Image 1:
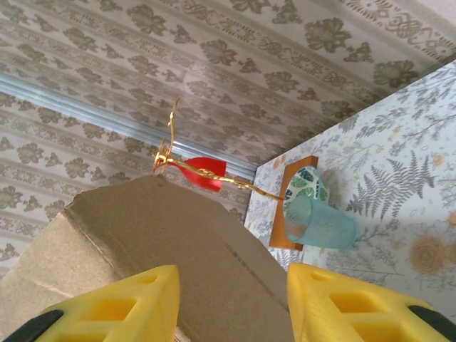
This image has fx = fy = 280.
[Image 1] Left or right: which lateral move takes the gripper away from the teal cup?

Left.

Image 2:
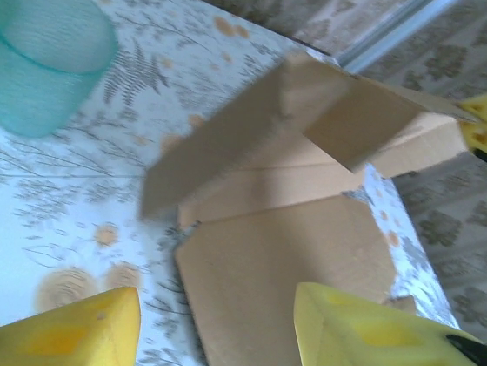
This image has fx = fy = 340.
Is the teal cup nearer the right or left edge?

Left.

